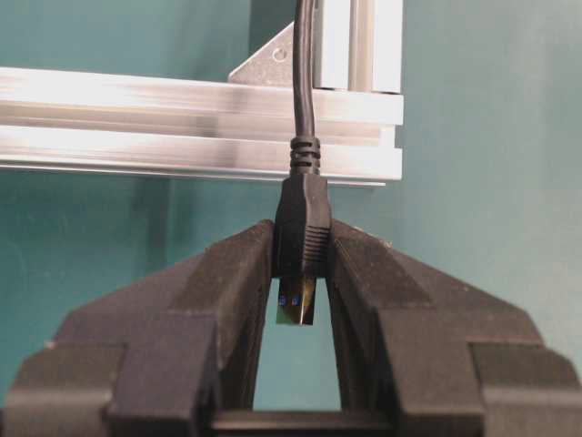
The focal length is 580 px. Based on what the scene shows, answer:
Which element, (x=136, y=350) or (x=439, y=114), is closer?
(x=136, y=350)

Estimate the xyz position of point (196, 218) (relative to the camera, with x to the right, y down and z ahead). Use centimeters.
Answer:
(-3.1, 0.2, 21.5)

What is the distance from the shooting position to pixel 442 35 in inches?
9.06

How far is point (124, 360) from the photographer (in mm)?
71

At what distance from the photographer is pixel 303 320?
0.149 metres

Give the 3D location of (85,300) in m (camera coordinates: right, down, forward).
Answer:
(-0.071, 0.031, 0.209)

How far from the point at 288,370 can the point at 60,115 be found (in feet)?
0.396

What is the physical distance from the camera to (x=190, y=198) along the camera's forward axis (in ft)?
0.706

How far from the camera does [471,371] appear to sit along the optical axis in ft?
0.227

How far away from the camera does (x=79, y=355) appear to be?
71mm

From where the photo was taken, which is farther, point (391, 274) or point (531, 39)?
point (531, 39)

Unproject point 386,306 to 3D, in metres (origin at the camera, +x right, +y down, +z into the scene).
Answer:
(0.015, 0.013, 0.083)

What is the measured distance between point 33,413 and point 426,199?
0.605 feet

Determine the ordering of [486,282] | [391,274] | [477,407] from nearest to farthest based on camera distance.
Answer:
[477,407] → [391,274] → [486,282]

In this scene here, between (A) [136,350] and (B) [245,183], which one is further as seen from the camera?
(B) [245,183]

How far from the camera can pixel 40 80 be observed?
7.21 inches

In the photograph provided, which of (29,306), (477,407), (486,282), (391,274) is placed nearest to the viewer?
(477,407)

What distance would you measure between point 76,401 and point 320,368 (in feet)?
0.532

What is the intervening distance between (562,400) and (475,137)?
0.178 metres

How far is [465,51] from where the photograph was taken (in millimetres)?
231

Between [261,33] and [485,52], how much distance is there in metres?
0.090

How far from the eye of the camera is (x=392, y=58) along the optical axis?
19.9cm

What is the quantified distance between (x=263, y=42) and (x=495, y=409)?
18.1cm
